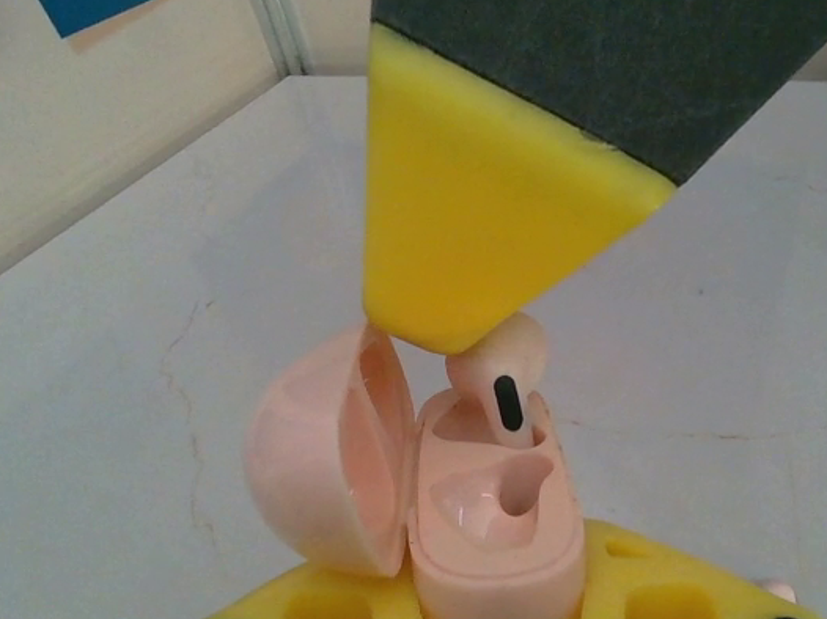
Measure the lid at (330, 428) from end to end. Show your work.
Real size ≈ 2.7 cm
Edges: (321, 563), (337, 336)
Apparent size = √((337 − 321)² + (563 − 336)²) = 228 px
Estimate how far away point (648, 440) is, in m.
0.30
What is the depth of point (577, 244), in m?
0.07
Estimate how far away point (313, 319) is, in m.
0.41
